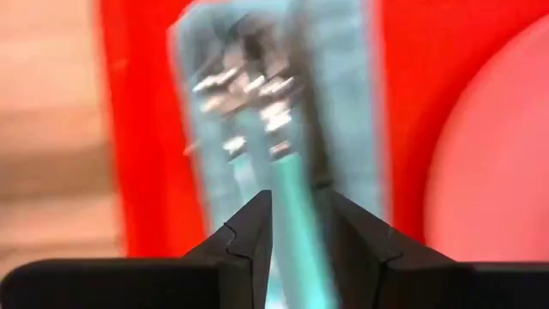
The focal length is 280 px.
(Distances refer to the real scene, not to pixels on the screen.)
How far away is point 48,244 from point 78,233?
0.029 metres

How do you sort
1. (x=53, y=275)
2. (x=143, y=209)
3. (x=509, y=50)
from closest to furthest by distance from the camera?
(x=53, y=275) < (x=509, y=50) < (x=143, y=209)

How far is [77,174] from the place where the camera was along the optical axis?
20.8 centimetres

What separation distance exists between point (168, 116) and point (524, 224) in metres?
0.247

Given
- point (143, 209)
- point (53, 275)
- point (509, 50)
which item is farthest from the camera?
point (143, 209)

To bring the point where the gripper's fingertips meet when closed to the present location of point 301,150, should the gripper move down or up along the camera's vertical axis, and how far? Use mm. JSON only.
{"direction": "up", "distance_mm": 23}

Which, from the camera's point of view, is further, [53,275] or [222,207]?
[222,207]

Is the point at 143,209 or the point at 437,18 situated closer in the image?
the point at 437,18

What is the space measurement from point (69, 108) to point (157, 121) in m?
0.071

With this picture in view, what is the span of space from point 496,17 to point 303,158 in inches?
5.87

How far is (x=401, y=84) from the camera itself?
18.0 cm

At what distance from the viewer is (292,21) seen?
0.176m

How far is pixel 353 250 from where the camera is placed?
0.074 m

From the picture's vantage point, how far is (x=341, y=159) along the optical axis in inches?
7.33

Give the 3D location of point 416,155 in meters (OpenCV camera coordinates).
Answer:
(0.093, -0.001, 0.184)

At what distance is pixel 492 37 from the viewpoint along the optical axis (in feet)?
0.567

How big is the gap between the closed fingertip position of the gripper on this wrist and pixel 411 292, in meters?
0.062

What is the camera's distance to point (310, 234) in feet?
0.636

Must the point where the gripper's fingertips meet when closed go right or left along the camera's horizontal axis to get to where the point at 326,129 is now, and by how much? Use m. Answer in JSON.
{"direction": "right", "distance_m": 0.023}

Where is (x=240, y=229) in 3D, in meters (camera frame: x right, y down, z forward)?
(-0.009, 0.019, 0.072)

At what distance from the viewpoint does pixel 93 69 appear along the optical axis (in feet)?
0.651

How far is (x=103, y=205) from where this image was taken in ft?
0.688

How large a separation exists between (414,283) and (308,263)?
0.513 feet

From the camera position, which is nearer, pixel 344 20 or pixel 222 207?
pixel 344 20

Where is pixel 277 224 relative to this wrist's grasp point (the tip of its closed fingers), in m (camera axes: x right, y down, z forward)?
(-0.009, 0.028, 0.084)

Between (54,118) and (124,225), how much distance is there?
95mm

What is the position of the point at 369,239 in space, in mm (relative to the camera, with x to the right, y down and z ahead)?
(23, 20, 68)
